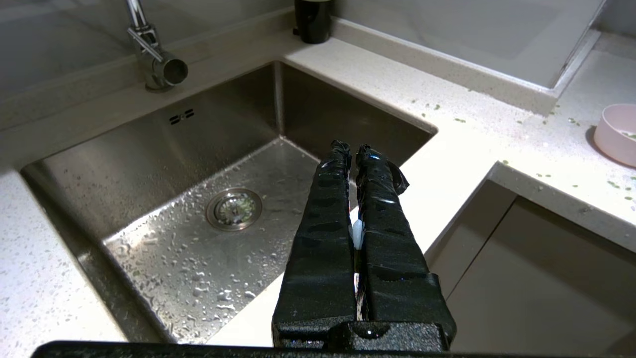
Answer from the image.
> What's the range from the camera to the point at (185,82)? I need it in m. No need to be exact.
0.62 metres from the camera.
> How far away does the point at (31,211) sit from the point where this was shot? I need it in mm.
Maybe 401 millimetres.
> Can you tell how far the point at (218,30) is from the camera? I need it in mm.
About 693 millimetres from the camera.
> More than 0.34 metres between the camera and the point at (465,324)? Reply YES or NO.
YES
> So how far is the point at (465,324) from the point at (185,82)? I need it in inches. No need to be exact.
Estimated: 33 inches.
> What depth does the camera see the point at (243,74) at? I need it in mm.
669 millimetres from the camera.
